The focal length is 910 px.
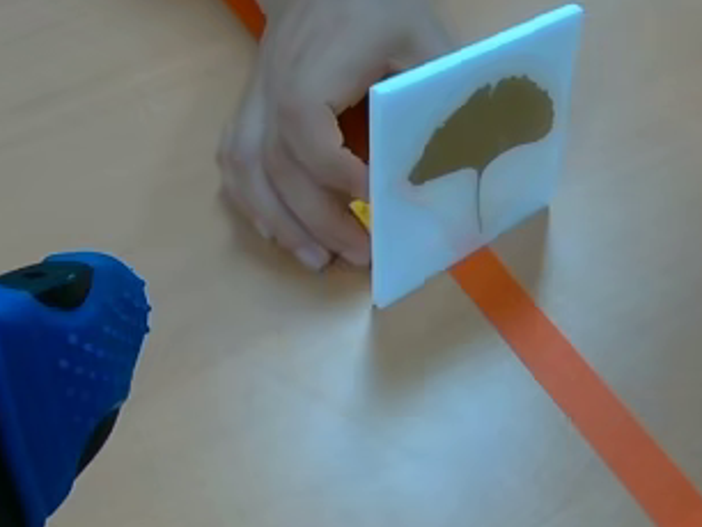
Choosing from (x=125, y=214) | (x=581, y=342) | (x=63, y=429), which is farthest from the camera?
(x=125, y=214)

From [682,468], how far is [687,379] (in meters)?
0.036

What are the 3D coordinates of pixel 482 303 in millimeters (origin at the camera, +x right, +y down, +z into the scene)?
(52, 16, 349)

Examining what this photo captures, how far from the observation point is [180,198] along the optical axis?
38.9cm

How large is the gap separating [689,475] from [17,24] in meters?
0.378

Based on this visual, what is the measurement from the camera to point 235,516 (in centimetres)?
30.3

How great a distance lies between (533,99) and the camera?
31.8 cm

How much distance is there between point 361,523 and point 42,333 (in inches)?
8.67

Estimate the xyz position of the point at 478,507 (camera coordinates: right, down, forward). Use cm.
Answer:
(4.3, 8.2, 30.0)

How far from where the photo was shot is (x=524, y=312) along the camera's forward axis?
13.60 inches

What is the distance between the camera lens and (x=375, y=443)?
31.6 centimetres

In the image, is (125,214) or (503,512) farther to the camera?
(125,214)

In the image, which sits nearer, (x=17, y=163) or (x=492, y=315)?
(x=492, y=315)

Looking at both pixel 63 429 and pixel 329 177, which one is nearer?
pixel 63 429

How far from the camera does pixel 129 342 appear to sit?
0.113 meters

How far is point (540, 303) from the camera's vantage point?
0.347 meters

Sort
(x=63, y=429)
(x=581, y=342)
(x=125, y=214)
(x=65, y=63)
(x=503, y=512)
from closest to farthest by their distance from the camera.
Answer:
1. (x=63, y=429)
2. (x=503, y=512)
3. (x=581, y=342)
4. (x=125, y=214)
5. (x=65, y=63)

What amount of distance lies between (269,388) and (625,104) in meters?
0.213

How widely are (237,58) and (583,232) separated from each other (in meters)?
0.189

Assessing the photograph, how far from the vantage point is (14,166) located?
40.4 centimetres

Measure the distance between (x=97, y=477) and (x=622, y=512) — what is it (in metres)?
0.178

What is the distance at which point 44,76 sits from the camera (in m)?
0.439

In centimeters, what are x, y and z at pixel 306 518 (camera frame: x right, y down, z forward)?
(-1.4, 8.5, 30.1)
